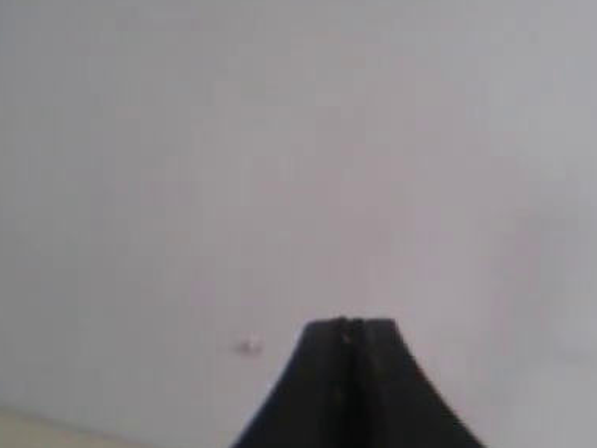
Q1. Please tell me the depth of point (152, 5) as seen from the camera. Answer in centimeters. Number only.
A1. 55.8

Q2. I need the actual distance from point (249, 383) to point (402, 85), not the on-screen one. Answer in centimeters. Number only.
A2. 29.6

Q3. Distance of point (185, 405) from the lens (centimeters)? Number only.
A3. 69.8

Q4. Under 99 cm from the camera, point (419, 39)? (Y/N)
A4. Y.

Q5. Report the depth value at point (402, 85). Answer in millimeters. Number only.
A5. 602

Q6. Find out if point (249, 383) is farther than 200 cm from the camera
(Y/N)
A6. N.

